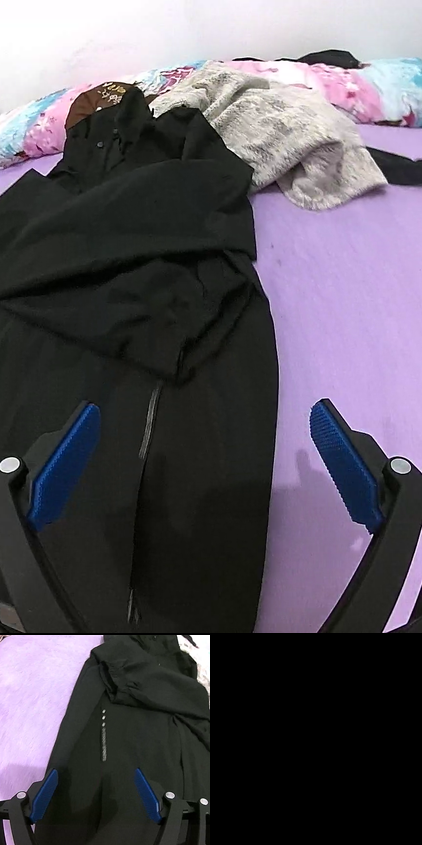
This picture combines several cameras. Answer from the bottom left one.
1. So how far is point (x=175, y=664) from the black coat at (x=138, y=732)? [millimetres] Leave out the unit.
478
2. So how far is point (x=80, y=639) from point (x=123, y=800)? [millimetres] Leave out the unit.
513
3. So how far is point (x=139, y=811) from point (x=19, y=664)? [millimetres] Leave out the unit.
426
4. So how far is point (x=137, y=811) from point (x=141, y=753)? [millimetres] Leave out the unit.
103
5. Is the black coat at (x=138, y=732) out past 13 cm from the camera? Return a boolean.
True
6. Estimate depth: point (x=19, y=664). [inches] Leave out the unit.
9.3
